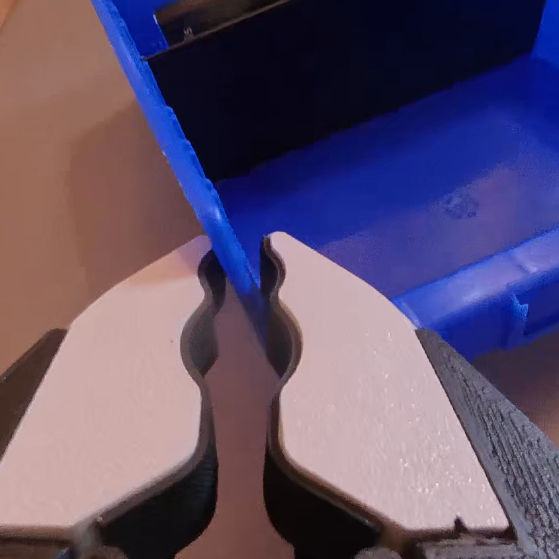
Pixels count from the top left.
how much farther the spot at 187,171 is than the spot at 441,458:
2.1 inches
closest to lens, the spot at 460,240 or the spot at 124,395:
the spot at 124,395
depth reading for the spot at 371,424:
3.1 inches
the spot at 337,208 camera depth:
9.6 inches
